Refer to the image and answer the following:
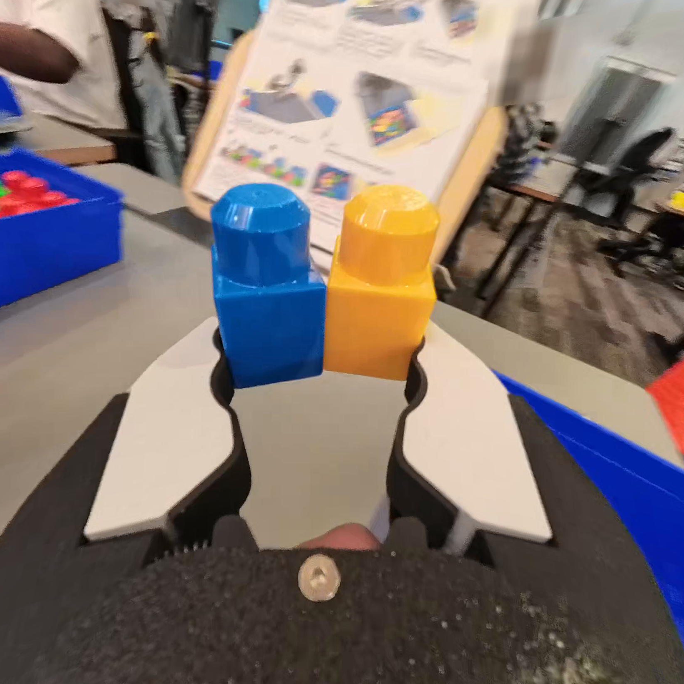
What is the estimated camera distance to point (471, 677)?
0.135 ft

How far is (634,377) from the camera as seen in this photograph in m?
2.080

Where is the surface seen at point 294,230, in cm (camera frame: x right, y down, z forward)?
(-1.3, -2.8, 8.5)

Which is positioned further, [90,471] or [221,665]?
[90,471]

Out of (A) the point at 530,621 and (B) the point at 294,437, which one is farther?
(B) the point at 294,437

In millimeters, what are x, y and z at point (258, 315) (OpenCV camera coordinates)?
(-25, -8, 95)

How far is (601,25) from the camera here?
14.871 feet

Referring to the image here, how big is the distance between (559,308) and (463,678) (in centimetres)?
300.6

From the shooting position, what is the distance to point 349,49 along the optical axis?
1.250 ft

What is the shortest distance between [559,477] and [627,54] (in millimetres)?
6814

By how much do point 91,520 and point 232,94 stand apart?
0.501m

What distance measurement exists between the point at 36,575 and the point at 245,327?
66 mm

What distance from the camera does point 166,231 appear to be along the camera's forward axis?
60.6 cm

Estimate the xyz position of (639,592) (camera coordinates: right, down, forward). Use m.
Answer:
(0.045, 0.038, 0.054)

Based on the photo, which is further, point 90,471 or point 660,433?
point 660,433

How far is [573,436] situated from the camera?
33.9 cm

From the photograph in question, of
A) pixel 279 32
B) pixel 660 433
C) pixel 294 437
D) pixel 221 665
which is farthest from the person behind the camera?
pixel 660 433

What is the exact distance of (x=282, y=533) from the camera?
0.907 ft

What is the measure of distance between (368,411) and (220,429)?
0.340 m

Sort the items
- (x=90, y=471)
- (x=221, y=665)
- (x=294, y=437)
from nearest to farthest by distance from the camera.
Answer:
1. (x=221, y=665)
2. (x=90, y=471)
3. (x=294, y=437)

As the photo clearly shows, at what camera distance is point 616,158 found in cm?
132.7

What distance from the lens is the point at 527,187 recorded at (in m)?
1.969

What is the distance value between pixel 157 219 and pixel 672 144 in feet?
22.597
